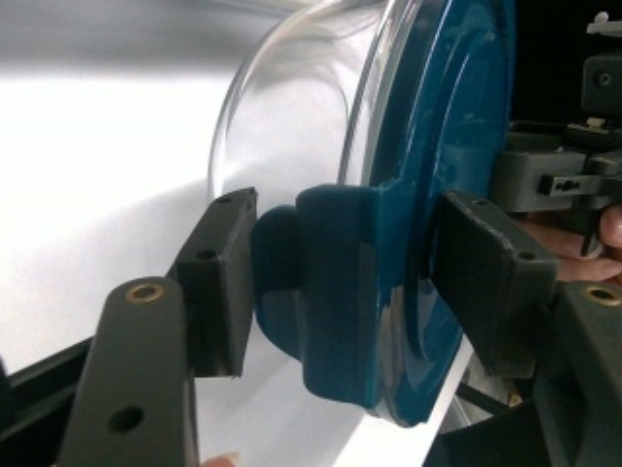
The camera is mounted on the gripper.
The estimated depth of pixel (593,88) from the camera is 24 cm.
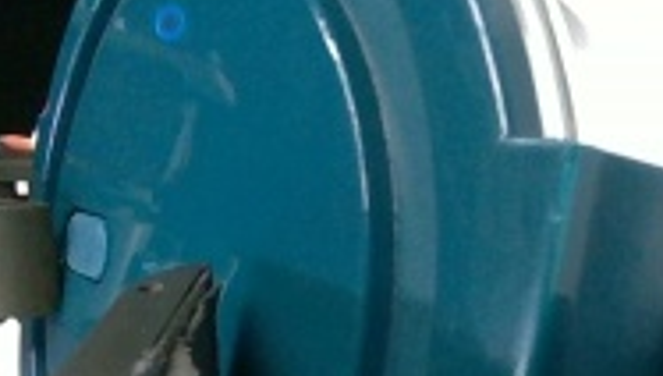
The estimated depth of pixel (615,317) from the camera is 6 cm.
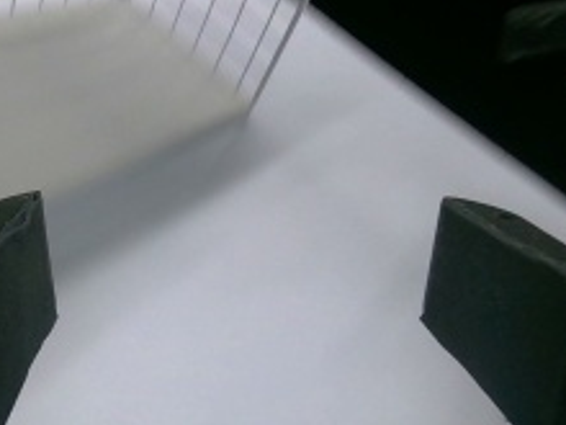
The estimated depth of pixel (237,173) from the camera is 40 cm.
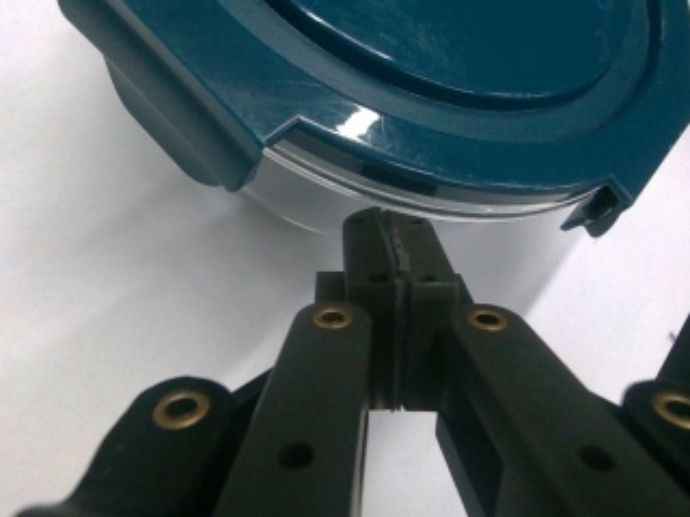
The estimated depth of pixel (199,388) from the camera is 6 cm.
